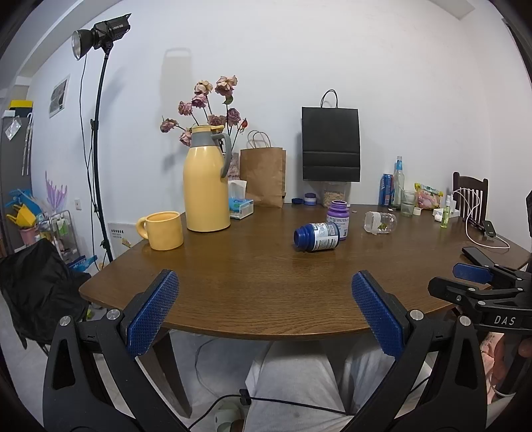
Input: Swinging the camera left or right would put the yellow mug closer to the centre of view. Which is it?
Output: left
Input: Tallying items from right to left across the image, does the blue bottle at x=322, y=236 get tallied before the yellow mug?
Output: yes
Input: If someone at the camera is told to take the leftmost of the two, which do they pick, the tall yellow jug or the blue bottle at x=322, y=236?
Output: the tall yellow jug
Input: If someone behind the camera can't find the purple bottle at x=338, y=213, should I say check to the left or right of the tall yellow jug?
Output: right
